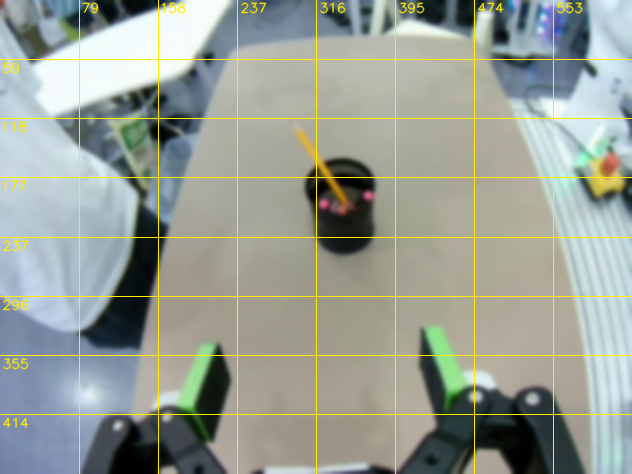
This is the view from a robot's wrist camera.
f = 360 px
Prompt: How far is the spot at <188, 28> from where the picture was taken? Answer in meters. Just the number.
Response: 0.916

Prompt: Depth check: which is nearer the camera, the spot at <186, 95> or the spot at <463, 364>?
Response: spot at <463, 364>

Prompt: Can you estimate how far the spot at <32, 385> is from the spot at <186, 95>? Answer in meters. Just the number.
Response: 2.184

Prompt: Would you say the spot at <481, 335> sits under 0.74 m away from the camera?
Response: yes

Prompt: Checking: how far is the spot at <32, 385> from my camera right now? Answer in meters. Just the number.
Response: 1.399

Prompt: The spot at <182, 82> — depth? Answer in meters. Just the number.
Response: 2.448

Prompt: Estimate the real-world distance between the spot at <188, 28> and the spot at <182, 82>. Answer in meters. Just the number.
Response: 1.768

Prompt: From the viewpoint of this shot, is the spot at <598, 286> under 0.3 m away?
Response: no

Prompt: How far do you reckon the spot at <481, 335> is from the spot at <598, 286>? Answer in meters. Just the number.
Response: 0.354

